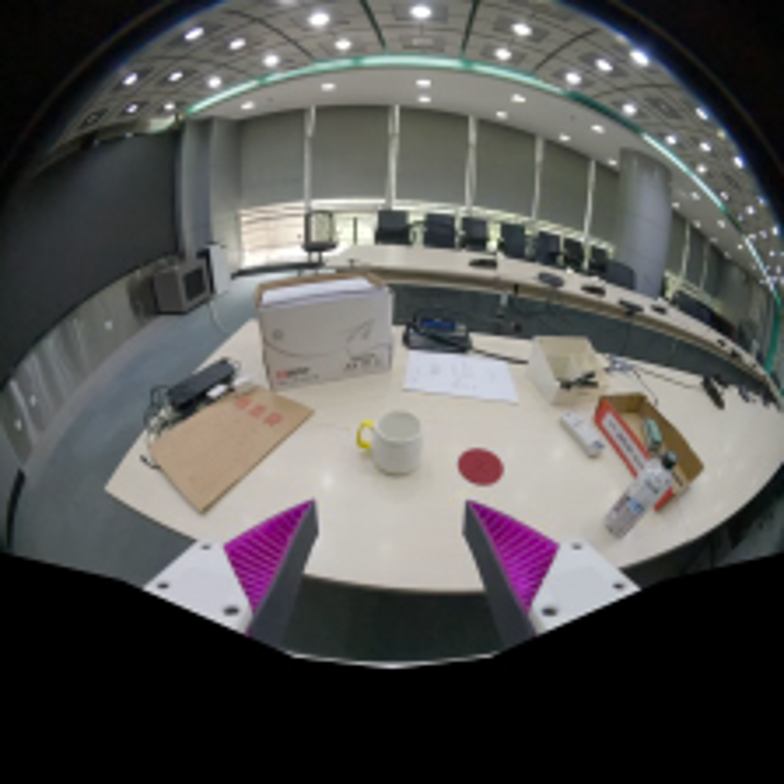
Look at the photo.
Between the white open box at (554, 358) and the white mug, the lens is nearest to the white mug.
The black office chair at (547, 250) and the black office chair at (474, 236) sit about 132 centimeters from each other.
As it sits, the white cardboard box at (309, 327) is 22 centimeters tall.
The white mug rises 9 centimeters from the table.
